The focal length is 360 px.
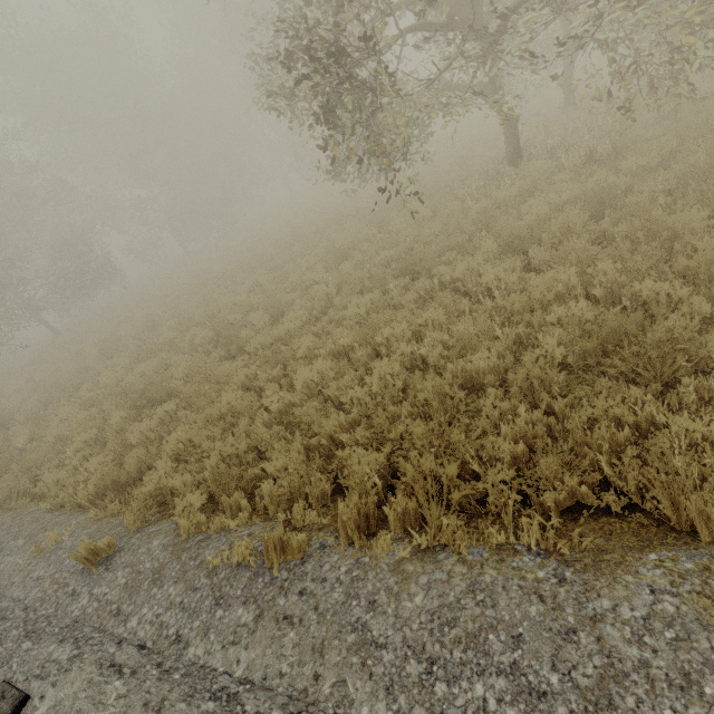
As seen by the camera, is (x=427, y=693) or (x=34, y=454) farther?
(x=34, y=454)

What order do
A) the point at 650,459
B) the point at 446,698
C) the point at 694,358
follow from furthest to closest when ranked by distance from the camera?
the point at 694,358, the point at 650,459, the point at 446,698

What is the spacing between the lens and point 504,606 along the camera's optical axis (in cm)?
233

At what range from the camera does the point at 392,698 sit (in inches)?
86.1

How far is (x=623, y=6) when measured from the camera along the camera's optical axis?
6.72m

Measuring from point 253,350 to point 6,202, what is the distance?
2491 cm

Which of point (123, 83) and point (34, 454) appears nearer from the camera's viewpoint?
point (34, 454)

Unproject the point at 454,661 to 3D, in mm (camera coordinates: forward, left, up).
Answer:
(2203, -602, -1876)

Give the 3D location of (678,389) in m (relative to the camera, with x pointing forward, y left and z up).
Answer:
(3.37, -3.04, -0.31)

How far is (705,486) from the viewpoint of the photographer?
2.57 meters

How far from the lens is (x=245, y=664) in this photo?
2705 mm

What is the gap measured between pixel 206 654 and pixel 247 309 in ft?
32.2

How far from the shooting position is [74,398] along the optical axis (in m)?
11.5

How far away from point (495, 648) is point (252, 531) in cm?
272

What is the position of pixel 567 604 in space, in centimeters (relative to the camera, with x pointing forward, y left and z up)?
(222, -131, -154)

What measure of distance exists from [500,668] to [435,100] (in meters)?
8.49

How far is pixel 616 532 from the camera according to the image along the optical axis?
2764 mm

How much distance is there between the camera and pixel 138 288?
32062mm

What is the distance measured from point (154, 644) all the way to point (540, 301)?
6.01m

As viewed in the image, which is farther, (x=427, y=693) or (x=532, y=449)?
(x=532, y=449)

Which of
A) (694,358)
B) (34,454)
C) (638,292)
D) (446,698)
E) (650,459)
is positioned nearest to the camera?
(446,698)

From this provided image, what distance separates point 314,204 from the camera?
81.6ft
